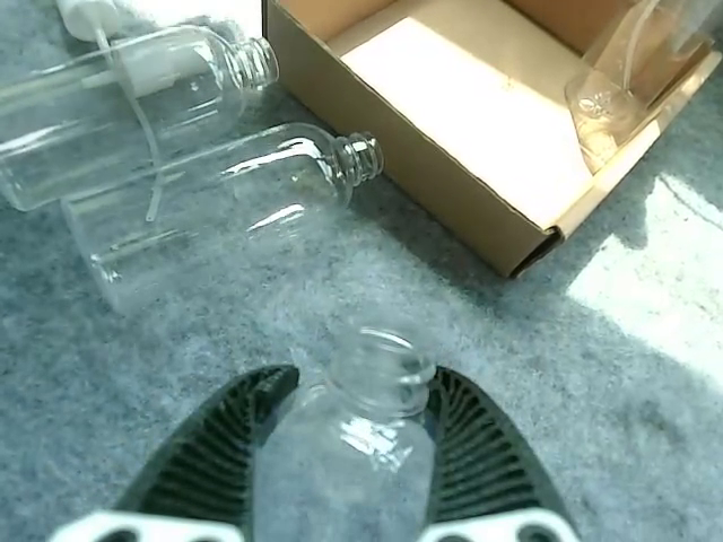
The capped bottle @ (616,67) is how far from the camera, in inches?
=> about 10.4 inches
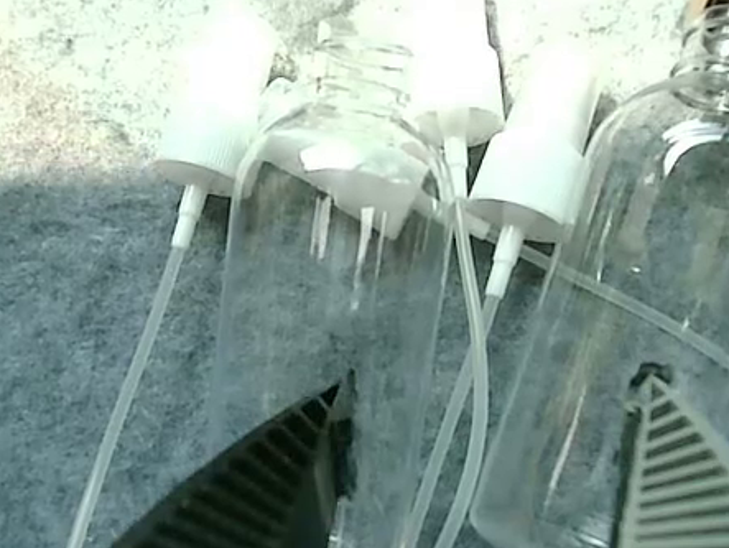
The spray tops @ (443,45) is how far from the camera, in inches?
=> about 7.1 inches
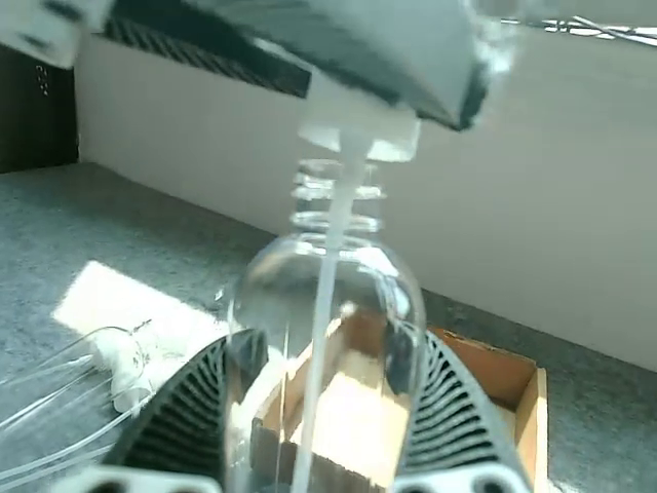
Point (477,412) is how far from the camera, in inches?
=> about 3.5 inches
